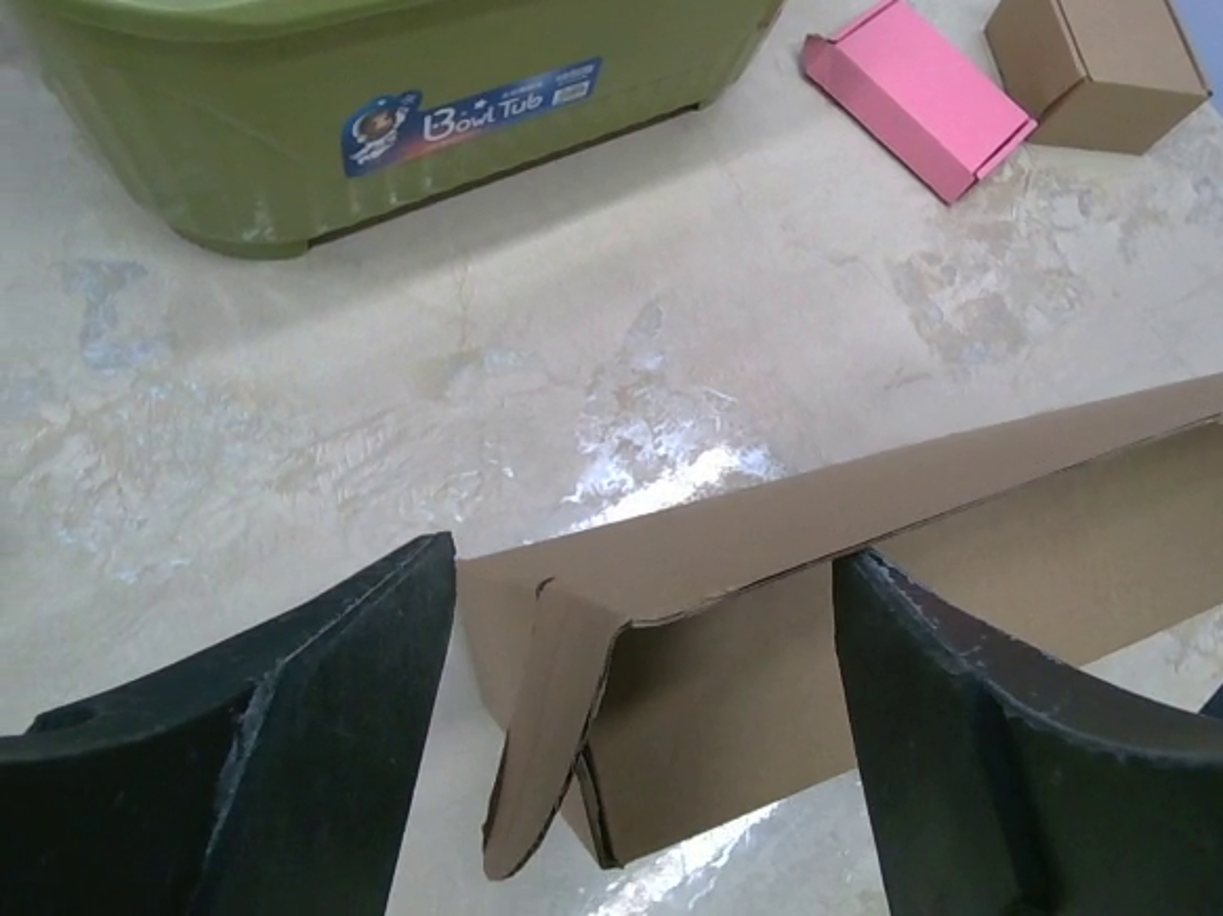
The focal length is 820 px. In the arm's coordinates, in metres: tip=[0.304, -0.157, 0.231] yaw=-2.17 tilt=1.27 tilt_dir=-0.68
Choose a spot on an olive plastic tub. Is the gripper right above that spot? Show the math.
Olive plastic tub: pixel (274, 116)
Where the gripper would land: (523, 684)
Gap right in the picture ≈ -0.109 m
Gap up in the picture ≈ 0.169 m
Picture right, in the arm's axes = (cos(yaw), sin(yaw)) = (cos(-2.17), sin(-2.17)) = (-0.564, -0.826)
Picture up, in the arm's axes = (-sin(yaw), cos(yaw)) = (0.826, -0.564)
Move = gap right × picture right + gap up × picture up = -0.109 × (-0.564, -0.826) + 0.169 × (0.826, -0.564) = (0.201, -0.005) m
New position = tip + move = (0.304, -0.157) + (0.201, -0.005) = (0.505, -0.162) m
Length of the move = √(0.201² + (-0.005)²) = 0.201 m
Lined up (within 0.02 m)? 0.201 ≥ 0.02, so no
